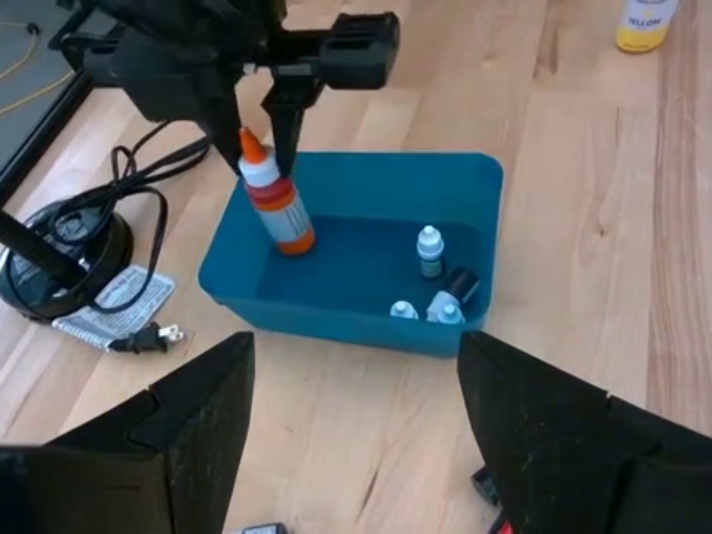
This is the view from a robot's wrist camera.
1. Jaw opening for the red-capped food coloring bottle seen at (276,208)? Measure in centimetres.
3.4 cm
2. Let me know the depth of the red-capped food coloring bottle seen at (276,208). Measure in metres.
0.348 m
